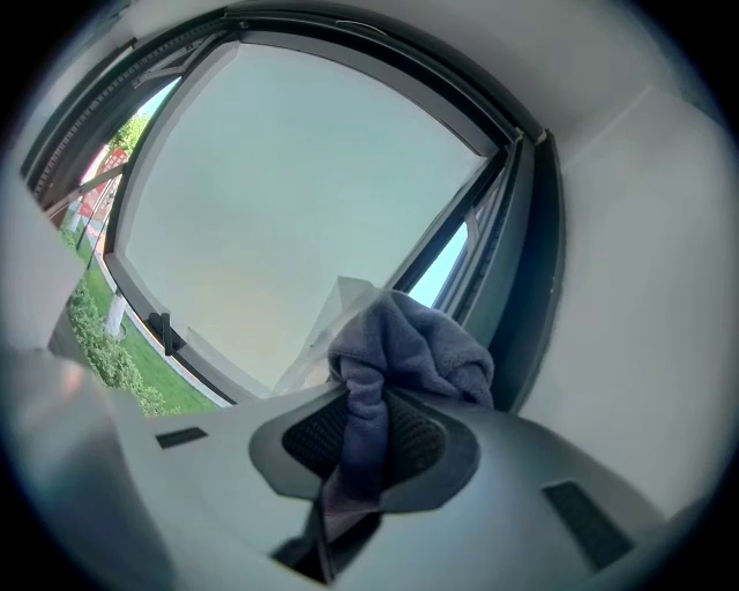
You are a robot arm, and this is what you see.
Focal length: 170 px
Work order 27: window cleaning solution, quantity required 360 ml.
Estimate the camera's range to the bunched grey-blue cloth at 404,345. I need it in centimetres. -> 9.5 centimetres
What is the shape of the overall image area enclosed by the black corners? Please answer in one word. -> Circular
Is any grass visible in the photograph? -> Yes, it is.
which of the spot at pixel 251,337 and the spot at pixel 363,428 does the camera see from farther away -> The spot at pixel 251,337
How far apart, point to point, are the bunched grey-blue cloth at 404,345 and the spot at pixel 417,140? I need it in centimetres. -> 38.2 centimetres
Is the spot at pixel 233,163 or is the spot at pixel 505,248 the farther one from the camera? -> The spot at pixel 233,163
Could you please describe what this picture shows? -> A fisheye view shows a gripper holding a bunched grey-blue cloth in front of an open, dark-framed window with greenery outside.
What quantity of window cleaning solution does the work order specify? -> 360 ml
